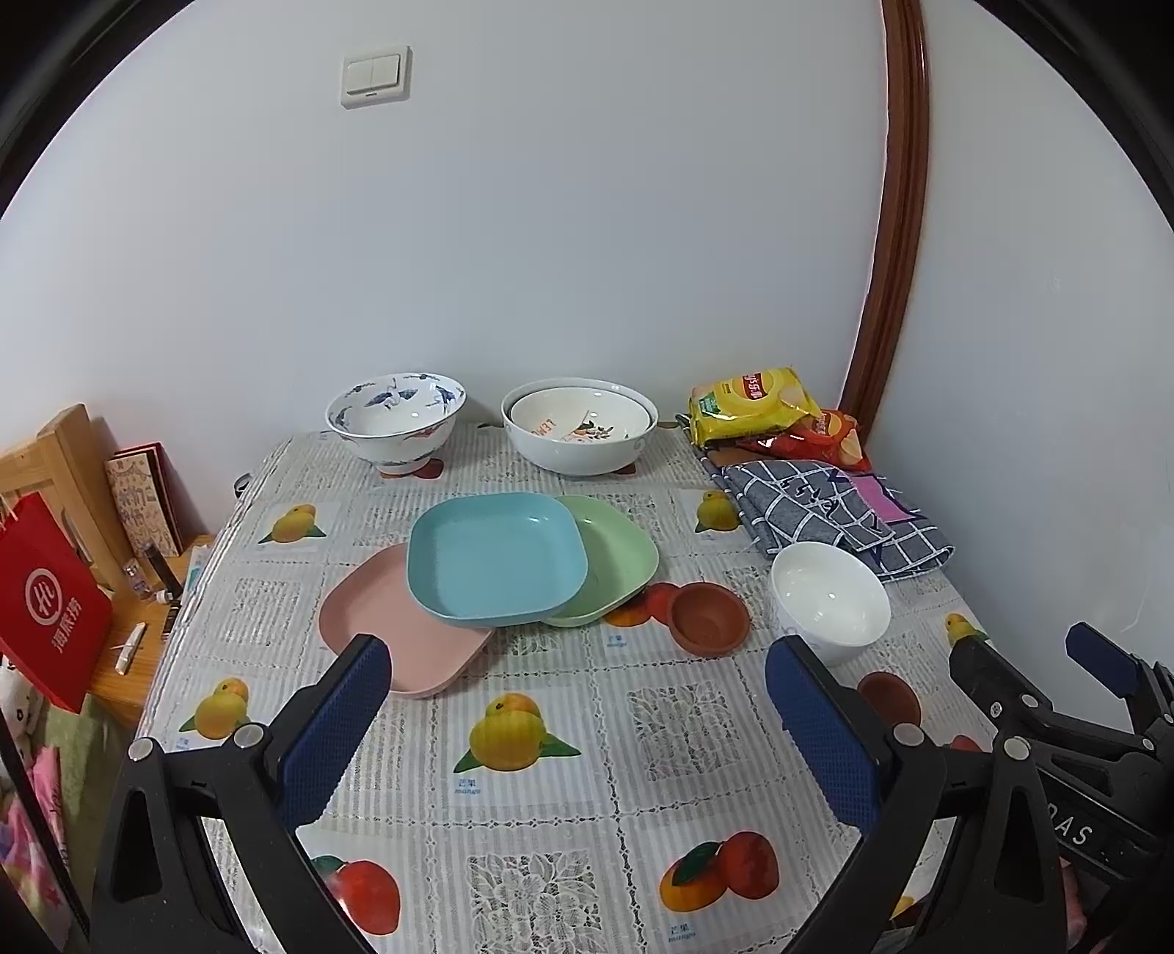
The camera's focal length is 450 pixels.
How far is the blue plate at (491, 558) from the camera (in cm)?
36.2
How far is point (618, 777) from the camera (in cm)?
27.0
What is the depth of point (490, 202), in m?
0.47
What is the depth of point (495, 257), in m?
0.52
